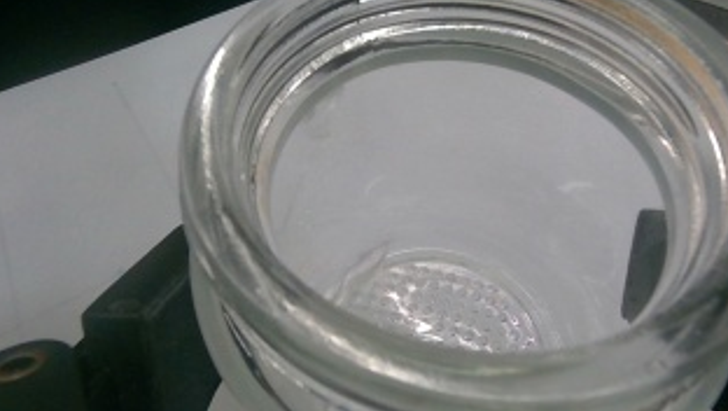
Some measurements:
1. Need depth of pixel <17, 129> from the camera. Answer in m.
~0.375 metres
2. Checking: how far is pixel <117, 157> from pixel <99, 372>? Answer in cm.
~30.1 centimetres
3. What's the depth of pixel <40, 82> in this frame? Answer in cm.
~41.8 centimetres
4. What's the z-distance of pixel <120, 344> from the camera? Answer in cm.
~6.7 centimetres
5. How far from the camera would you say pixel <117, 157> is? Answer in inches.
~13.3 inches
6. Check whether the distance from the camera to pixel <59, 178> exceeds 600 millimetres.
no
